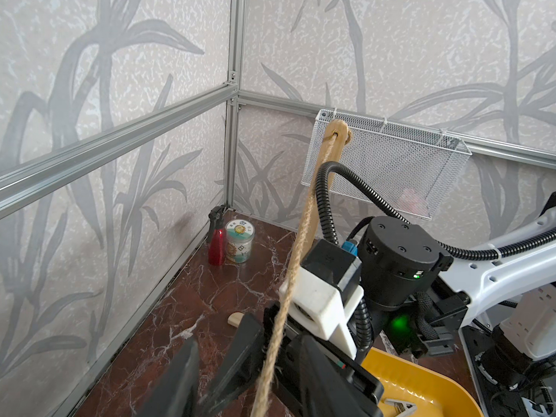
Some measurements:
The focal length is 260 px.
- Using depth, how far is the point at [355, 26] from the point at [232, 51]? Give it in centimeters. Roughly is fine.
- 32 centimeters.
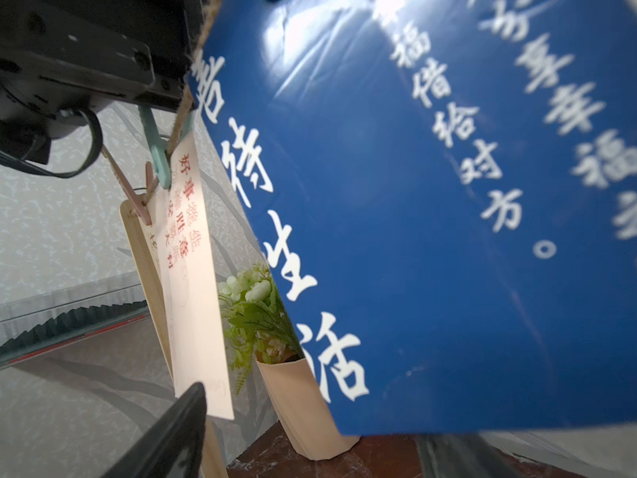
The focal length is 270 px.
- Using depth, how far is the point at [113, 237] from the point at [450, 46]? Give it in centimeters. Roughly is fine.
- 61 centimeters.
